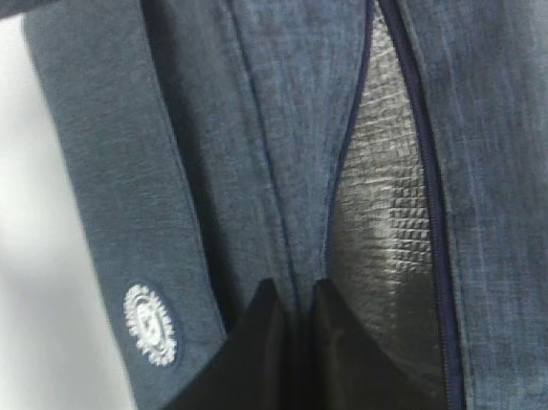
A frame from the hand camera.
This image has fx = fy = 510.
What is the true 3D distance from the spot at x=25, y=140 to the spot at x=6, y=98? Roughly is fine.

24 mm

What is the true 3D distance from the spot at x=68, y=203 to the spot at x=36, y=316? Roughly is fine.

62 mm

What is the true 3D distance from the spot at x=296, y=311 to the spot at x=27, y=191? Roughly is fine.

225 mm

